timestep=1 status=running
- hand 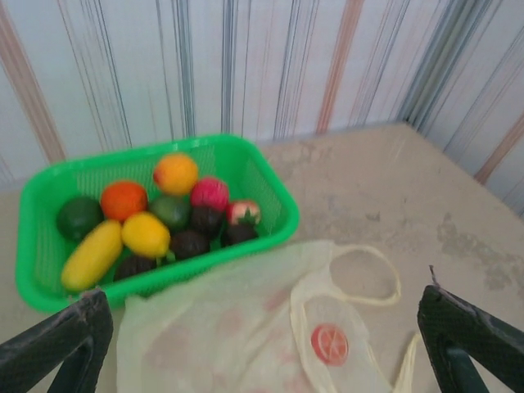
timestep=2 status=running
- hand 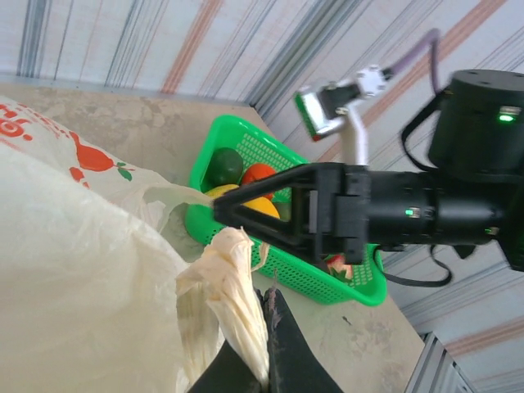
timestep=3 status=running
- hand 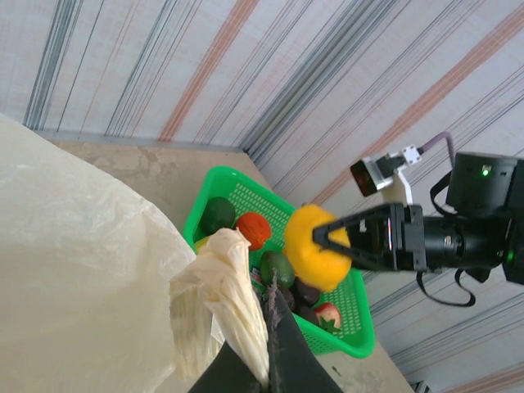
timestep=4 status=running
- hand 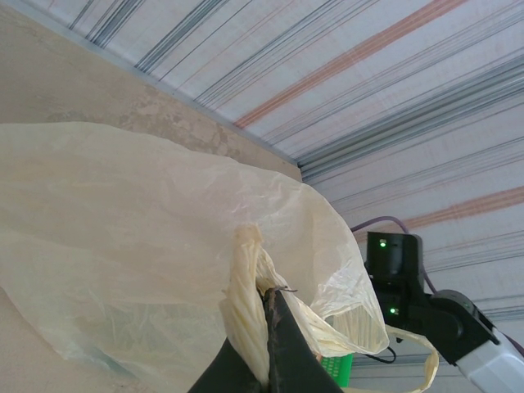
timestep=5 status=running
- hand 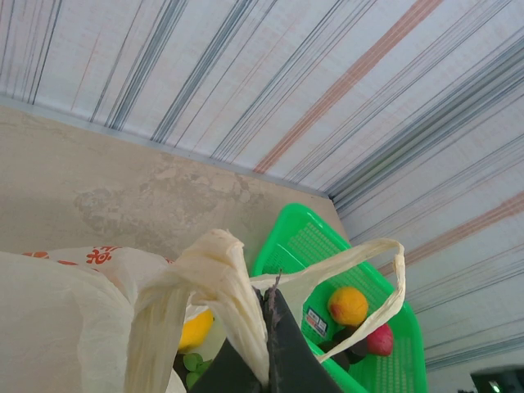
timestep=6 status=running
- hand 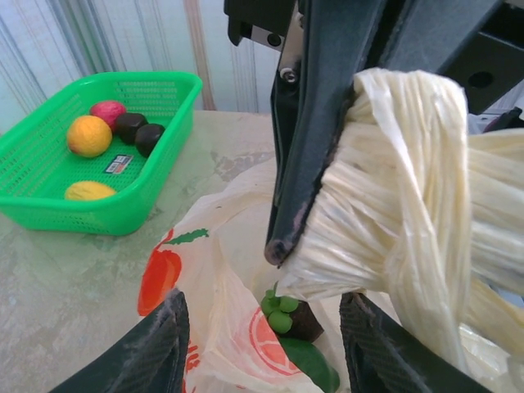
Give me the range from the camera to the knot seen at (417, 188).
2.7 inches.

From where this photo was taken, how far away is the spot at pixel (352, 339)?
3.6 inches.

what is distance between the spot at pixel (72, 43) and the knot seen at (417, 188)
32.2 inches.

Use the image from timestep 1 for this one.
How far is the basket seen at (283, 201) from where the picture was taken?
19.8 inches.

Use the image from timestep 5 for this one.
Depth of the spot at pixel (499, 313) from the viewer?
24.8 inches.

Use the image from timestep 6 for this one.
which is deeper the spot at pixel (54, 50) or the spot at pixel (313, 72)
The spot at pixel (54, 50).

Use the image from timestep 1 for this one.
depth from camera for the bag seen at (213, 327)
17.5 inches.

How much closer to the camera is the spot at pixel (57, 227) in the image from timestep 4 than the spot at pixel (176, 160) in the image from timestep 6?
9.3 inches.

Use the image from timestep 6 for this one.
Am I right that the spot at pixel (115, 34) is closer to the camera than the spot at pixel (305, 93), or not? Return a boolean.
False

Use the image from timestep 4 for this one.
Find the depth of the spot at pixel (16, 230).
12.5 inches.

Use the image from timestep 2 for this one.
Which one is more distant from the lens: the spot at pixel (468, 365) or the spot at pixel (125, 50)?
The spot at pixel (468, 365).

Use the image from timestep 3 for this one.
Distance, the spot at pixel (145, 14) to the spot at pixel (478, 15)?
24.7 inches.

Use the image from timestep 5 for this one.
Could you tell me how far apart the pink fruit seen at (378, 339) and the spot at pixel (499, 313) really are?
10.3 inches.

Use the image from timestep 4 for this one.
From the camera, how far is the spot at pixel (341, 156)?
36.2 inches.

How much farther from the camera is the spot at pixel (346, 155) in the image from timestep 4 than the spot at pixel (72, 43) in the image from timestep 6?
9.2 inches.

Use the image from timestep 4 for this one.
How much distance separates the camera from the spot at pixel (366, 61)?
25.1 inches.

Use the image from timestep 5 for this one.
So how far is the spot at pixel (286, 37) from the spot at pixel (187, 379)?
20.1 inches.

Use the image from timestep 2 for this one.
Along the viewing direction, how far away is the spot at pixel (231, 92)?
33.1 inches.

